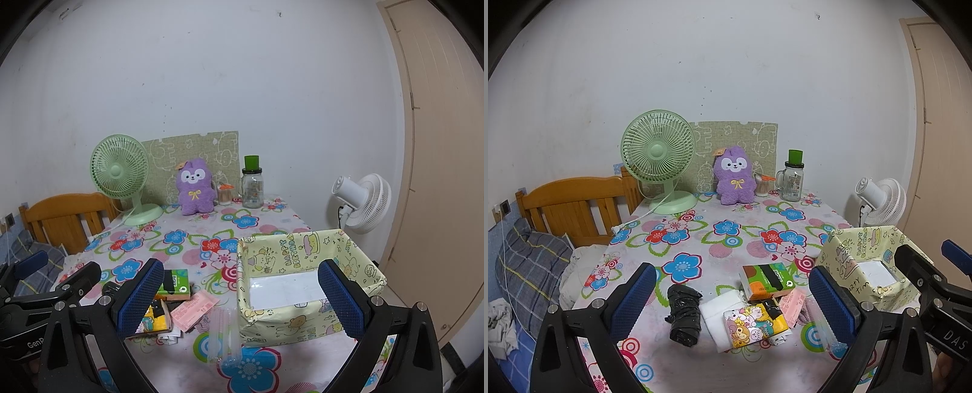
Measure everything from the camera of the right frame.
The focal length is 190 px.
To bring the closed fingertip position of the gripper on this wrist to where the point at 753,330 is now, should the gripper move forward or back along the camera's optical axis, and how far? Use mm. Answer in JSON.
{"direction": "forward", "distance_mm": 63}

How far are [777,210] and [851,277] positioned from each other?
399 millimetres

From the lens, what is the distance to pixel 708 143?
0.678m

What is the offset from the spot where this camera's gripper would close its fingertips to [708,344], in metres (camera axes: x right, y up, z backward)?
(-0.032, -0.151, -0.082)

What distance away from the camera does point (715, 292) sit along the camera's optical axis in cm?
30.3

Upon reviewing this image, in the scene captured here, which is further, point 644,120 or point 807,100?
point 807,100

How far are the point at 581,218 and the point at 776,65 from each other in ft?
3.608

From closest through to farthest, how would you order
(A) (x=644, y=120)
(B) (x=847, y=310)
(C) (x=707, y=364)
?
(B) (x=847, y=310) < (C) (x=707, y=364) < (A) (x=644, y=120)

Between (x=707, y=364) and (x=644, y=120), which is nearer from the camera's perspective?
(x=707, y=364)

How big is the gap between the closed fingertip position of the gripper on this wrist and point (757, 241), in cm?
31.8

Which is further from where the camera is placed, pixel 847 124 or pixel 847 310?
pixel 847 124

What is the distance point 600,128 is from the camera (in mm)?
570

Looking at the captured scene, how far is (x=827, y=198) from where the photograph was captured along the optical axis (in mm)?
845

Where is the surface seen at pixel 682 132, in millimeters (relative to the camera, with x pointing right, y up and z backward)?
(-136, 214, -459)

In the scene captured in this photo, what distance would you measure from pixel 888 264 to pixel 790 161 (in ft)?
1.514

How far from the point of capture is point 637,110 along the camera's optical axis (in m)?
0.575

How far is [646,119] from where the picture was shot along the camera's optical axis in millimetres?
416

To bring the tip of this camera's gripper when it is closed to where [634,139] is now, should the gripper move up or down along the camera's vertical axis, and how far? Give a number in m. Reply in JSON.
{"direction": "up", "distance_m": 0.229}

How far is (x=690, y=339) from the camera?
7.66 inches

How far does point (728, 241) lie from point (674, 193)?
0.963 ft

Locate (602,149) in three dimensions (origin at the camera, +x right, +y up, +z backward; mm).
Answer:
(-540, 258, -610)

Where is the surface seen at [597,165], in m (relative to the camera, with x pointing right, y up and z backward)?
(-0.583, 0.200, -0.631)

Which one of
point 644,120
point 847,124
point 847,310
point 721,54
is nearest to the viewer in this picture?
point 847,310

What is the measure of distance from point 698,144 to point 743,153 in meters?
0.178

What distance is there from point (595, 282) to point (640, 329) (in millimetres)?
164

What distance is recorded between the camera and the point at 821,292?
3.58 inches

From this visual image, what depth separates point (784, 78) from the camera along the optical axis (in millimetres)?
589
